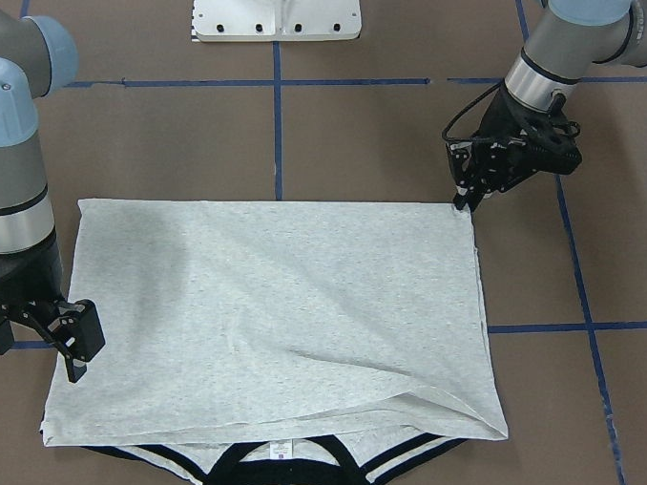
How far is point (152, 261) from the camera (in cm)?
85.7
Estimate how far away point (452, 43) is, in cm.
104.7
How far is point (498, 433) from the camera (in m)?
0.756
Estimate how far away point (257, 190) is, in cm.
92.0
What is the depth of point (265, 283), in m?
0.854
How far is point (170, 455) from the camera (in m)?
0.756
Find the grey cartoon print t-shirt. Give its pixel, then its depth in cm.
(249, 346), 80.9 cm
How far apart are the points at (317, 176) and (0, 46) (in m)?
0.441
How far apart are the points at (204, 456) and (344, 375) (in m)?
0.187
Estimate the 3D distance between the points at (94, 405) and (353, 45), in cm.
64.5
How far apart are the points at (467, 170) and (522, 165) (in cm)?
7.4
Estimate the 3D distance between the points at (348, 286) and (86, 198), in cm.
37.7
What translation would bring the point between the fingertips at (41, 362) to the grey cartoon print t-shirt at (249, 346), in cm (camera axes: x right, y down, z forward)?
20.8, -0.1, 10.9
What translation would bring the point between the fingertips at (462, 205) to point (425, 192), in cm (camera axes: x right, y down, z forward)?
-4.8, -2.0, 2.3
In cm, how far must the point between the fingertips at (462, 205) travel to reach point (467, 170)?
7.0
